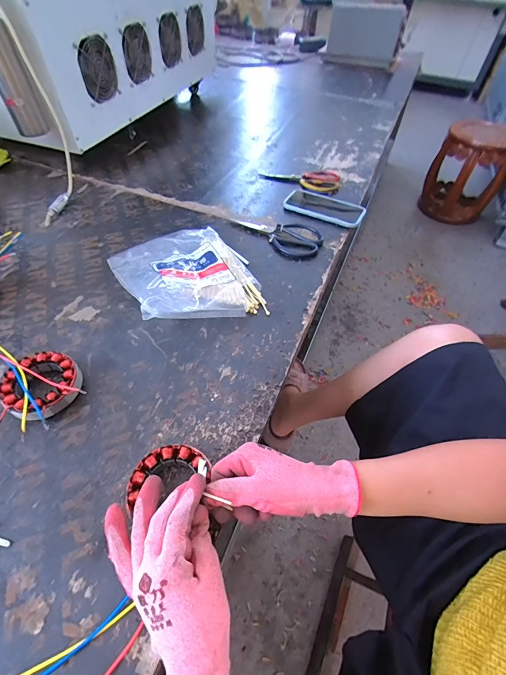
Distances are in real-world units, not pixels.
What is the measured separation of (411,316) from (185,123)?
104.1 cm

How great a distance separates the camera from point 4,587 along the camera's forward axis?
29.3cm

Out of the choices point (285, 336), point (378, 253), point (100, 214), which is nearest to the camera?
point (285, 336)

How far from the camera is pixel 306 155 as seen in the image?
87.7 cm

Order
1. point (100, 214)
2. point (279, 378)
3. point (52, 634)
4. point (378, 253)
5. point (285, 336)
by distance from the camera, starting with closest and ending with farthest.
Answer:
point (52, 634), point (279, 378), point (285, 336), point (100, 214), point (378, 253)

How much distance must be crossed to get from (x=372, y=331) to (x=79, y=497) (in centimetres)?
108.4

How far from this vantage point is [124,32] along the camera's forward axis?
0.759 m

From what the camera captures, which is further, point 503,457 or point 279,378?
point 279,378

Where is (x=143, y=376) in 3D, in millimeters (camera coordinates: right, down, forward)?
(-149, 53, 437)

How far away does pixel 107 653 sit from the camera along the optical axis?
26.8cm

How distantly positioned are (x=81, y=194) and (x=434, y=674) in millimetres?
940

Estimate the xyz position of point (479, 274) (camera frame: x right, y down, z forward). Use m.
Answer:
(0.972, -0.269, 1.377)

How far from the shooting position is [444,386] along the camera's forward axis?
1.517 ft

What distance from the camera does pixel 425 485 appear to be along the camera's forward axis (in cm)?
30.6

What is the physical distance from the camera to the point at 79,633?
0.904 ft

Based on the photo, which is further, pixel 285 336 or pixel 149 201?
pixel 149 201

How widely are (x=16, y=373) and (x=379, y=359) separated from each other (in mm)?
555

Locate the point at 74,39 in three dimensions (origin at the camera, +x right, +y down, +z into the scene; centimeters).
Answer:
(-36.3, -60.8, 65.5)

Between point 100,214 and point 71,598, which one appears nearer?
point 71,598

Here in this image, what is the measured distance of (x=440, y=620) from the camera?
33.7 cm

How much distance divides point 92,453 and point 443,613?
1.372 ft

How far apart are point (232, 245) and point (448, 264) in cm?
120.0

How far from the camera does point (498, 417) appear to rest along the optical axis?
0.441 m
